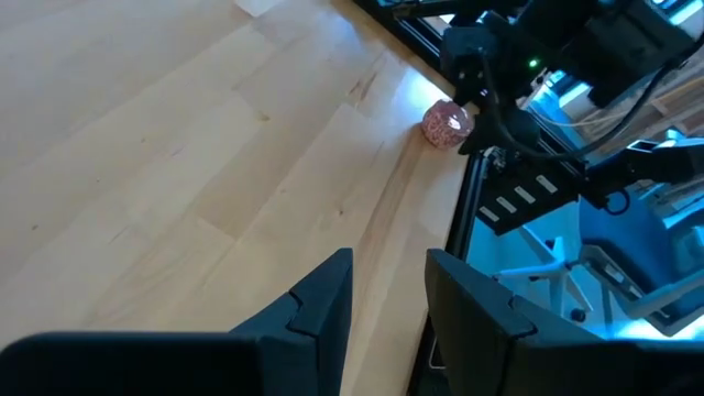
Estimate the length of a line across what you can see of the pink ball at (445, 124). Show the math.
Real size ≈ 6.6 cm
Opposite edges: (429, 141), (462, 108)
Size in pixels = √((462 - 429)² + (141 - 108)²) = 47 px
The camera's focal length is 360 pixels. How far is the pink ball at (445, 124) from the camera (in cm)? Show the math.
Distance from the camera = focal length · real size / size in pixels = 360 · 6.6 / 47 = 50.6 cm
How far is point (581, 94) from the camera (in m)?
2.945
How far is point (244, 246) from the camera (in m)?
0.287
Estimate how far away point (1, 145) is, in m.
0.235
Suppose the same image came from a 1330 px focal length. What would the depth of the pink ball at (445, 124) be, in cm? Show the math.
Distance from the camera = focal length · real size / size in pixels = 1330 · 6.6 / 47 = 186.8 cm
